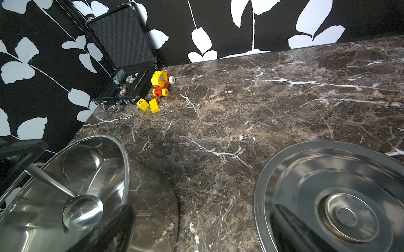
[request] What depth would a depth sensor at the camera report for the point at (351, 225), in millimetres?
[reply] 200 millimeters
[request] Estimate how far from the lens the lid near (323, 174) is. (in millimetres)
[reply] 251 millimeters
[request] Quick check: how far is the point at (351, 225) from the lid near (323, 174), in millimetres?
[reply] 73 millimeters
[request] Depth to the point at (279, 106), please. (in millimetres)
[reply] 359 millimeters
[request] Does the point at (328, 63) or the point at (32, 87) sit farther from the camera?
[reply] the point at (32, 87)
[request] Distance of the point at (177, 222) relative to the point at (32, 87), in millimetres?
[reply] 695 millimeters
